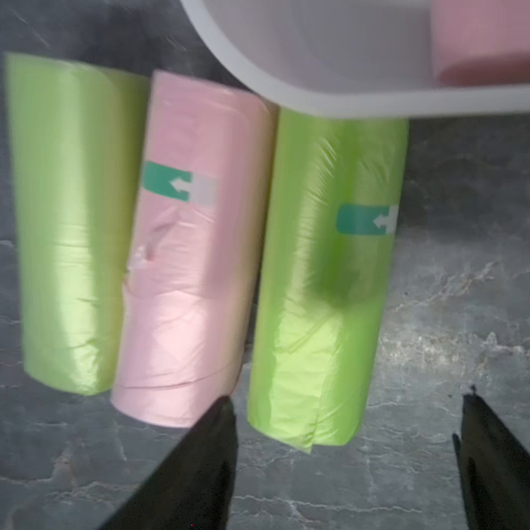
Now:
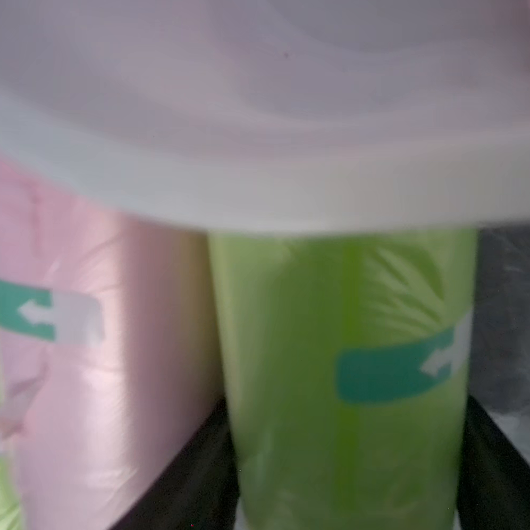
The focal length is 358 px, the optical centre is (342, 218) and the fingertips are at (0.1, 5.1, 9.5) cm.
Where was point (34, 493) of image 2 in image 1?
[145, 300]
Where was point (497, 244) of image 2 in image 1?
[420, 193]
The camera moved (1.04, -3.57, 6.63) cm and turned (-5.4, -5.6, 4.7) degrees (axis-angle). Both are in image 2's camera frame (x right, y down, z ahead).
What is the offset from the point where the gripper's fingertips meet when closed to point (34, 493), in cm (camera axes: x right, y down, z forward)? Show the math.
In image 1: (145, 300)
Lens distortion: small
Corrected for the turn = (145, 300) rotated by (5.4, 5.6, -4.7) degrees = (197, 276)
Shift in y = 276 - 493 = -217 px
Pixels from centre = 276 - 218 = 58 px
Depth = (focal length · move down - pixels from centre · move ahead) / shift = (358 · (-3.57) - 58 · 6.63) / (-217) = (-1278.06 - 384.54) / (-217) = -1662.6 / (-217) = 7.7 cm
Right of the camera ≈ -6.6 cm
Down from the camera ≈ 5.5 cm
Offset = (right, down, depth) - fingertips = (-6.6, 5.5, 7.7) - (0.1, 5.1, 9.5) = (-6.7, 0.4, -1.8) cm
Is that point where the fingertips would close? no
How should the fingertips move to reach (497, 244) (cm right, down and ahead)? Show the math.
In image 1: (420, 193)
Lens distortion: small
Corrected for the turn = (420, 193) rotated by (5.4, 5.6, -4.7) degrees = (455, 150)
Shift in y = 150 - 244 = -94 px
Pixels from centre = 150 - 218 = -68 px
Depth = (focal length · move down - pixels from centre · move ahead) / shift = (358 · (-3.57) - (-68) · 6.63) / (-94) = (-1278.06 - (-450.84)) / (-94) = -827.22 / (-94) = 8.8 cm
Right of the camera = (x - centre x) · depth / focal length = (497 - 342) · 8.8 / 358 = 3.8 cm
Down from the camera = (y - centre y) · depth / focal length = (244 - 218) · 8.8 / 358 = 0.6 cm
Offset = (right, down, depth) - fingertips = (3.8, 0.6, 8.8) - (0.1, 5.1, 9.5) = (3.7, -4.5, -0.7) cm
Is that point where the fingertips would close? no
